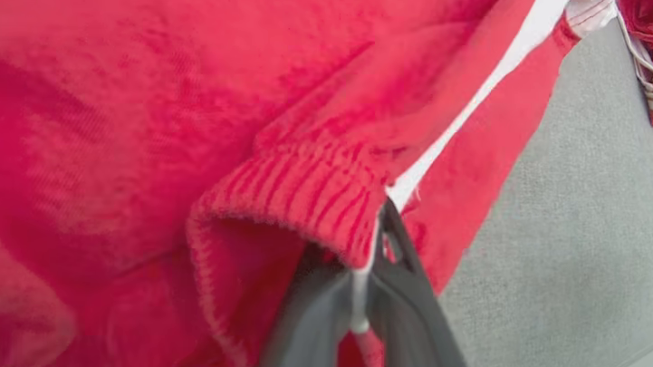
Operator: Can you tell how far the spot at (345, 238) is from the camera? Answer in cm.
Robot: ~7.9 centimetres
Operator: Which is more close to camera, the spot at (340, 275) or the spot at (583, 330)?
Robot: the spot at (340, 275)
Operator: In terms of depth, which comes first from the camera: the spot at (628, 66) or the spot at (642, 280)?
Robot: the spot at (642, 280)
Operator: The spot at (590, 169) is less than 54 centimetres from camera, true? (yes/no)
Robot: yes
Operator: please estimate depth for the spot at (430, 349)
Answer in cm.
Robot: ~6.4 centimetres
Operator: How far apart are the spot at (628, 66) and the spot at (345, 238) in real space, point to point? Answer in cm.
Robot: ~44.2 centimetres
